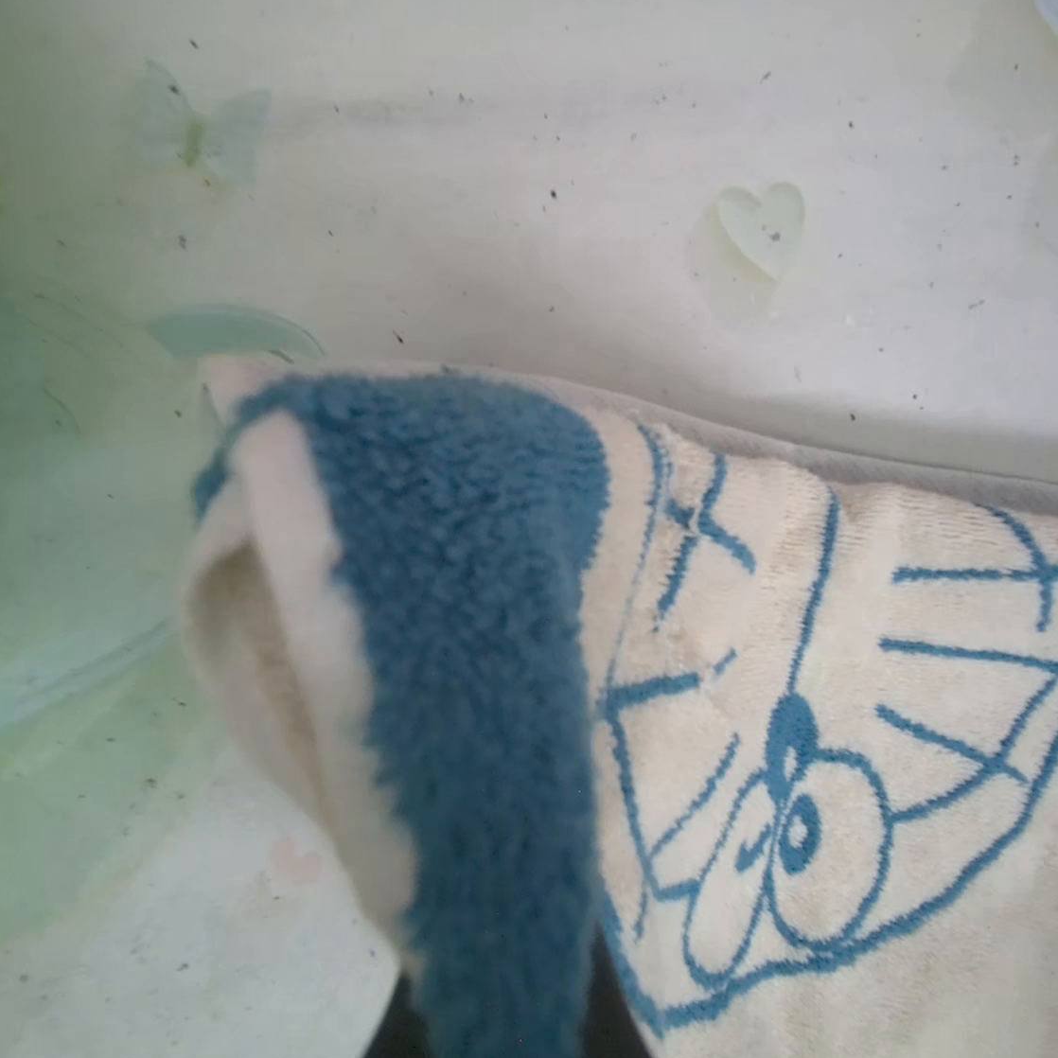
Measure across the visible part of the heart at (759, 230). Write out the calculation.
Real size ~ 2.9 cm
Edges: (724, 230), (802, 230)
Size in the image = 802 - 724 = 78 px
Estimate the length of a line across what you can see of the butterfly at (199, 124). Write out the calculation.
Real size ~ 3.9 cm
Edges: (136, 108), (257, 140)
Size in the image = sqrt((257 - 136)**2 + (140 - 108)**2) = 125 px
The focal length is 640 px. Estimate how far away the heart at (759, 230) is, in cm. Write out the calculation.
Distance = focal length * real size / size in the image = 640 * 2.9 / 78 = 23.8 cm
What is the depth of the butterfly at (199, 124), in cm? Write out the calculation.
Distance = focal length * real size / size in the image = 640 * 3.9 / 125 = 20.0 cm
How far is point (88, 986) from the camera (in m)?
0.189
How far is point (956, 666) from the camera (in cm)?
20.9
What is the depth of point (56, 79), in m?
0.203
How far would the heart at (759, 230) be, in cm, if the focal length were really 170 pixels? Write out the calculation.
Distance = focal length * real size / size in the image = 170 * 2.9 / 78 = 6.3 cm
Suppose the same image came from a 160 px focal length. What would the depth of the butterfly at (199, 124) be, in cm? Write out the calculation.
Distance = focal length * real size / size in the image = 160 * 3.9 / 125 = 5.0 cm
